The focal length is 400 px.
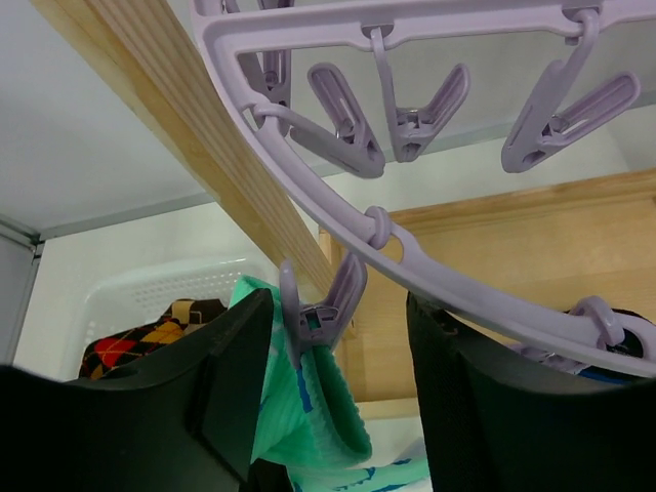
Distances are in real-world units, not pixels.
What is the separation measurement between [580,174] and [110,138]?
0.635m

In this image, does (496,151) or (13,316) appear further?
(13,316)

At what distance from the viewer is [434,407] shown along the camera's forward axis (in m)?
0.102

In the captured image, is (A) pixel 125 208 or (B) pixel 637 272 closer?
(B) pixel 637 272

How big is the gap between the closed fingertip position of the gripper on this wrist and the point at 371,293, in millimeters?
368

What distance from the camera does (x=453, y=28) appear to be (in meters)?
0.120

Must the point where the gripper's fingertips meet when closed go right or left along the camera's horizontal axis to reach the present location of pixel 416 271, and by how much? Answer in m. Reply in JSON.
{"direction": "right", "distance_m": 0.023}

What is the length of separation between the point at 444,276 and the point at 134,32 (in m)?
0.131

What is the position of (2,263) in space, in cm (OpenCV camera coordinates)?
(-58.0, 3.0, 69.4)

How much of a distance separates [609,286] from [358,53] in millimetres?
389

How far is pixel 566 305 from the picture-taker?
1.473ft

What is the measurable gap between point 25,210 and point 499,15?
80.2cm

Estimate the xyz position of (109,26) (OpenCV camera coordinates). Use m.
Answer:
(-0.071, -0.070, 0.125)

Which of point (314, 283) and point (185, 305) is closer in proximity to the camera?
point (314, 283)

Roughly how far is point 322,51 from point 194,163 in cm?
33.6

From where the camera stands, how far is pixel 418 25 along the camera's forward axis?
121 mm

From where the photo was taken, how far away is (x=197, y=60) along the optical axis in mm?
175

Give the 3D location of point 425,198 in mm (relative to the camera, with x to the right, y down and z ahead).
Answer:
(129, -67, 560)

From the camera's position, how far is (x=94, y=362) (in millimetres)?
432

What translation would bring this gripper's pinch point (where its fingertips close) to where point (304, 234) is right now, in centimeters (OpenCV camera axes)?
(-2.3, -2.9, 16.7)

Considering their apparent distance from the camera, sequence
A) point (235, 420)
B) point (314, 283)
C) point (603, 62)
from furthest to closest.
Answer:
1. point (603, 62)
2. point (314, 283)
3. point (235, 420)

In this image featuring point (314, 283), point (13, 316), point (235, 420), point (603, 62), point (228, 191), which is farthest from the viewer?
point (13, 316)

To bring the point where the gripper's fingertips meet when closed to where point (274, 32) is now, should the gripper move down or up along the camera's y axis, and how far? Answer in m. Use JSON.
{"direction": "up", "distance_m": 0.085}

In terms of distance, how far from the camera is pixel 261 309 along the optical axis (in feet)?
0.419

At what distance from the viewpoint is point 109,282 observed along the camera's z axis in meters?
0.496

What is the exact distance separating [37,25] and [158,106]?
15.23 inches

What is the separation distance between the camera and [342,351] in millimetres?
485
